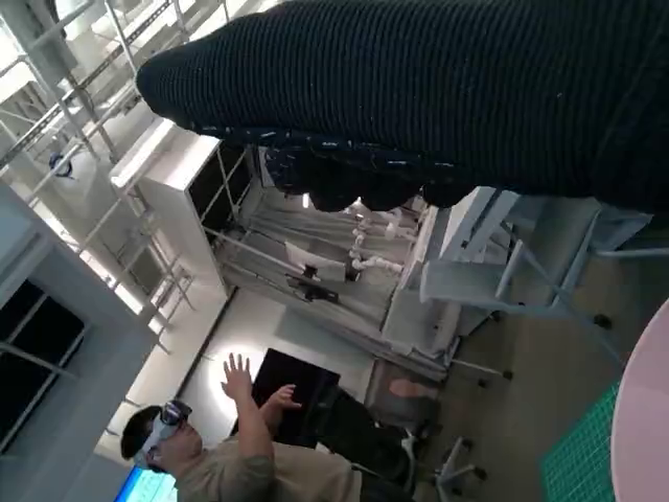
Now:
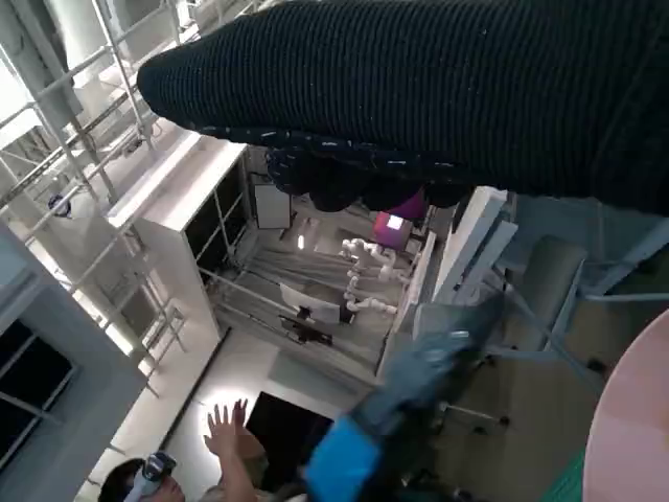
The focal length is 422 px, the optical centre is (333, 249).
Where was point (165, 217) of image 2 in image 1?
[168, 176]
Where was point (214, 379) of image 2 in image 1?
[223, 336]
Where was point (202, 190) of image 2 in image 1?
[204, 149]
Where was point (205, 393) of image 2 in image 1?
[214, 350]
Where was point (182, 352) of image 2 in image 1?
[191, 311]
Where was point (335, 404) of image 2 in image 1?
[341, 359]
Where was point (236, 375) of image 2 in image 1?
[244, 333]
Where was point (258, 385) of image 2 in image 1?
[266, 342]
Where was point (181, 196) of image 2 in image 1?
[183, 154]
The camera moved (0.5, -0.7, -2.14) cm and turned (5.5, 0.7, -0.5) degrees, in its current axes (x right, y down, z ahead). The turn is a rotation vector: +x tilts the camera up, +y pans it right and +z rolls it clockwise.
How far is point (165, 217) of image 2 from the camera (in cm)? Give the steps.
Match in image 1: (168, 176)
Lens distortion: small
With the camera's turn undone = (168, 176) rotated by (-5.5, -0.7, 0.5) degrees = (165, 215)
Shift in y = 215 - 217 = -2 px, too small to triangulate
Depth by eye ≈ 327.2 cm
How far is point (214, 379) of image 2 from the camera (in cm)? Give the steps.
Match in image 1: (223, 336)
Lens distortion: small
With the camera's turn undone = (223, 336) rotated by (-5.5, -0.7, 0.5) degrees = (214, 379)
Shift in x = 214 - 214 = 0 px, too small to triangulate
Depth by eye ≈ 456.8 cm
